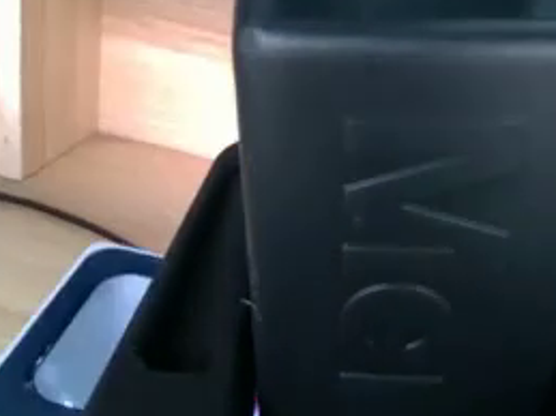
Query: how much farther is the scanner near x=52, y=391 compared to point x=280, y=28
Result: The scanner near x=52, y=391 is farther by 4.4 inches.
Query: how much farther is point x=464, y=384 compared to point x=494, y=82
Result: Point x=464, y=384 is farther by 0.8 inches.
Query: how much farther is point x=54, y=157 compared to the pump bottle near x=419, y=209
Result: Point x=54, y=157 is farther by 16.9 inches.
